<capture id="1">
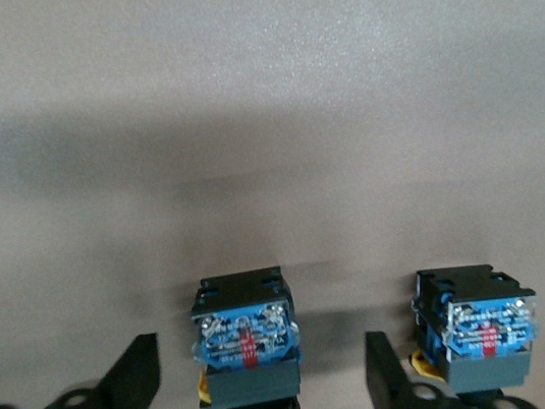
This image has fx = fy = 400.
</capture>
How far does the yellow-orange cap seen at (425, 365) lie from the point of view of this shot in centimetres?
It's about 15.1 cm away.
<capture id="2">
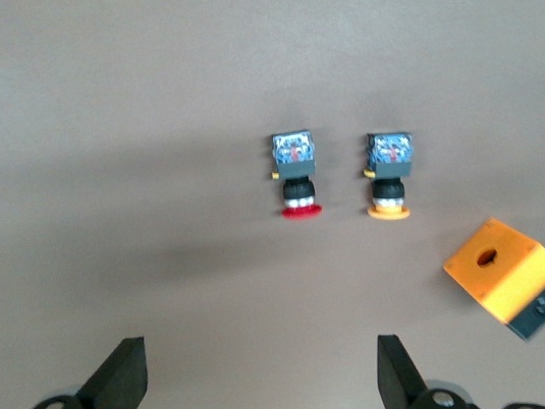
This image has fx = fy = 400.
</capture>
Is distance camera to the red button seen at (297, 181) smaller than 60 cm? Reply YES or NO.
YES
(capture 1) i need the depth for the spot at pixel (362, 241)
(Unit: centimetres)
That's 15.0 cm.
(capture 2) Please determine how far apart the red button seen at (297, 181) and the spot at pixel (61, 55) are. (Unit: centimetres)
Just about 22.6 cm.
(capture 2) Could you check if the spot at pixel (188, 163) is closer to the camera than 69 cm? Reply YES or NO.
YES
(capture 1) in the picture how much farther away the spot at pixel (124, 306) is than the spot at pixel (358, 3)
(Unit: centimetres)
Around 2.2 cm, I think.
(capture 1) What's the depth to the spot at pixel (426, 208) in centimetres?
It's 14.8 cm away.
